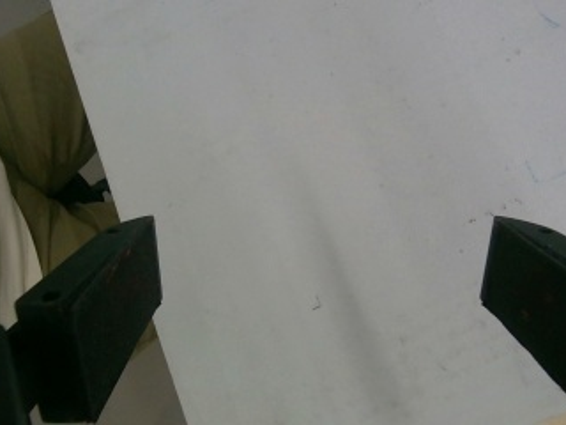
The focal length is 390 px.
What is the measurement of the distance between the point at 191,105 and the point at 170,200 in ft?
0.217

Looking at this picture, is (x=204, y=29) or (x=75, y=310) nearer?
(x=75, y=310)

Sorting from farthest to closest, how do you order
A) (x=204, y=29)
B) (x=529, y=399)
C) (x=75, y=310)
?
(x=204, y=29) → (x=529, y=399) → (x=75, y=310)

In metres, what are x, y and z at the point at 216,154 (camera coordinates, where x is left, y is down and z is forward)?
(0.044, -0.038, 0.253)

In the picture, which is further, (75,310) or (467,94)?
(467,94)

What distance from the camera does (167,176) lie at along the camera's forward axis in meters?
0.255

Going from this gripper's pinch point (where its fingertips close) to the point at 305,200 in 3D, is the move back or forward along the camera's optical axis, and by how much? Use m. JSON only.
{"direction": "forward", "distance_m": 0.131}

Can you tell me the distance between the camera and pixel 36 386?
0.209 feet

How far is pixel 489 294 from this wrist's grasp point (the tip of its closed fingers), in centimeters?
4.8

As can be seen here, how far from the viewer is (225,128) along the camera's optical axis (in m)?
0.255

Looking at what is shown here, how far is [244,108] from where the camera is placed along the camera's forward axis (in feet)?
0.836

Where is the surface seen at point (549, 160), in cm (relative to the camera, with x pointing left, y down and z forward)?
(-16.2, -3.2, 23.1)

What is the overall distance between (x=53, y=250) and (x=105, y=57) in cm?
20.7

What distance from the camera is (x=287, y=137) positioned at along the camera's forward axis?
0.250 metres

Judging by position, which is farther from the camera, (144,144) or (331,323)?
(144,144)

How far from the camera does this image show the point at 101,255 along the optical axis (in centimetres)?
7.6

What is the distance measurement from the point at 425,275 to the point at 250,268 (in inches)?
4.22

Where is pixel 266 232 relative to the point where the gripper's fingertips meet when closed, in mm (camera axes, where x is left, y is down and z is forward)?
(20, 5, 132)

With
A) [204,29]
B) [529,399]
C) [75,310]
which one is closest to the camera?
[75,310]

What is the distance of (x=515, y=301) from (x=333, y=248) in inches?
6.01

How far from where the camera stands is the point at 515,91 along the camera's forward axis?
0.780 feet

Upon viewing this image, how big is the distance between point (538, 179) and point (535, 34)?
0.093 meters

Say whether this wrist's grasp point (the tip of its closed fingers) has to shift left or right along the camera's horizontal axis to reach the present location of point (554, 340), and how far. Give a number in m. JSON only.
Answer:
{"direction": "right", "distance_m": 0.046}

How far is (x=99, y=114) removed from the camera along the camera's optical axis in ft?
0.872

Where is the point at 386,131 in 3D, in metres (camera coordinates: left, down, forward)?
(-0.066, -0.051, 0.243)

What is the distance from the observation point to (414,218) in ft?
0.772

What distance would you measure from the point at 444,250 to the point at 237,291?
129mm
